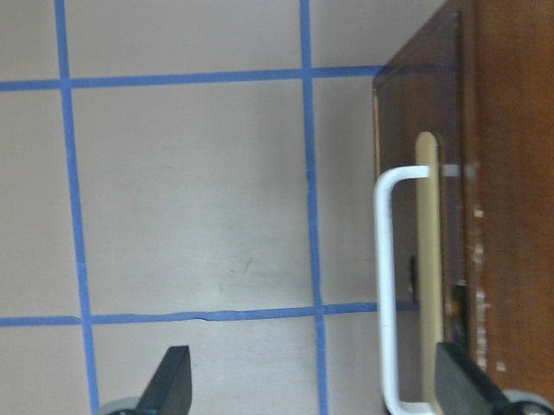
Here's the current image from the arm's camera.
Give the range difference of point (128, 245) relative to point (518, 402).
0.308 metres.
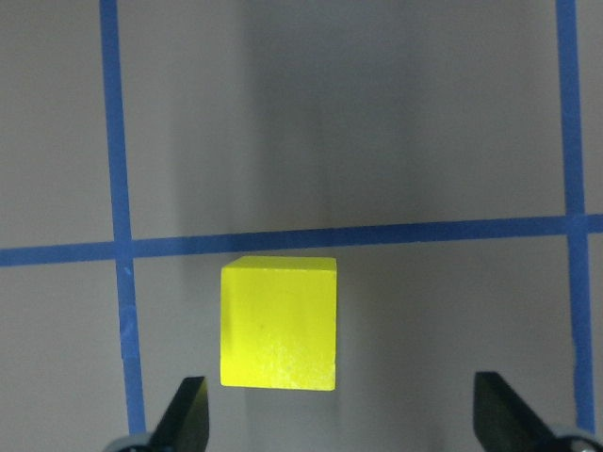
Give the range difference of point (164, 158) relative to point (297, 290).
0.053 metres.
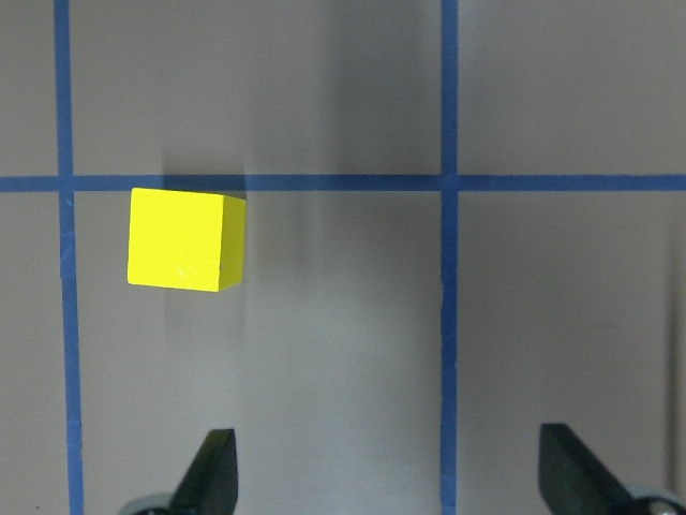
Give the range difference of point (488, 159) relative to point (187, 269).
0.040 metres.
